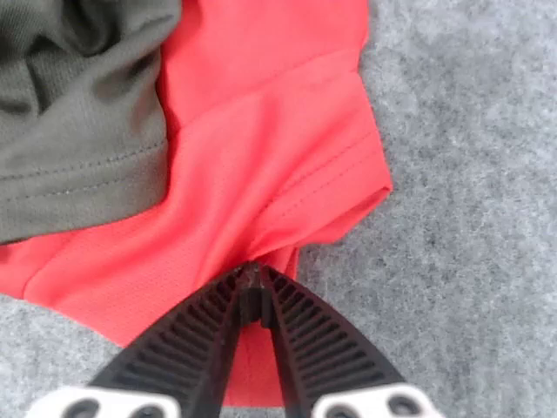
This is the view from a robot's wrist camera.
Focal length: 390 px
Find the distance between the spot at pixel column 290, row 146 and the spot at pixel column 138, row 68. Measure in inches. Leave out the unit.
=> 2.2
Find the distance between the spot at pixel column 86, row 171 and the spot at pixel column 450, row 283. Measure in inches. Leave out the unit.
=> 4.9
Find the distance between the spot at pixel column 16, row 351 and the spot at pixel column 471, row 393. Measure in inches. Leave out the unit.
=> 6.2
What's the range from the camera to the spot at pixel column 239, row 77? Measure in inches. Leave out the unit.
=> 5.4
Is distance camera to the spot at pixel column 16, row 351 smaller than 10 in? Return a boolean.
=> True
